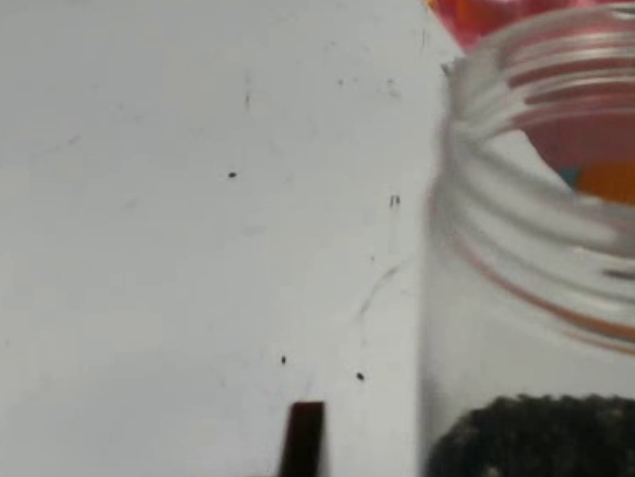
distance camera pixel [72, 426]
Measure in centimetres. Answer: In camera coordinates, pixel [72, 426] has a depth of 31.6 cm.
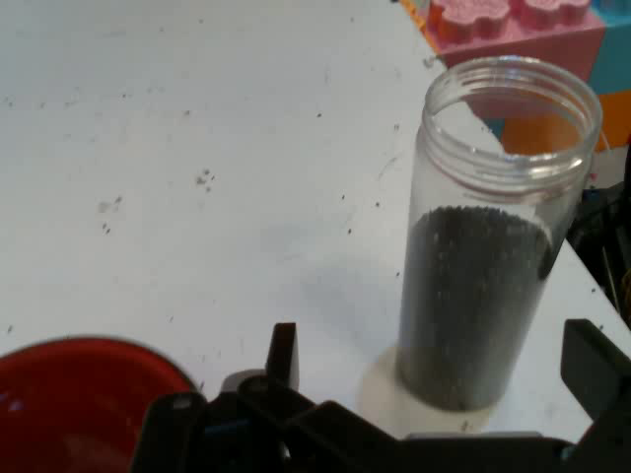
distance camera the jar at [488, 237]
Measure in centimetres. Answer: In camera coordinates, the jar at [488, 237] has a depth of 21.8 cm.
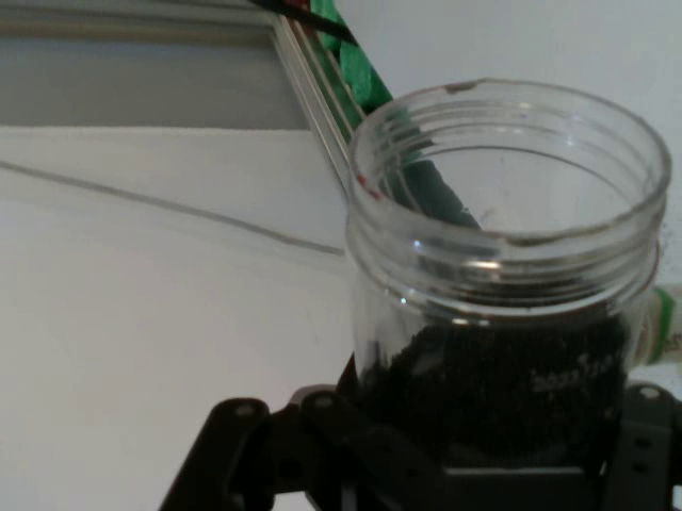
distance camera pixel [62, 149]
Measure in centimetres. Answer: In camera coordinates, pixel [62, 149] has a depth of 78.8 cm.
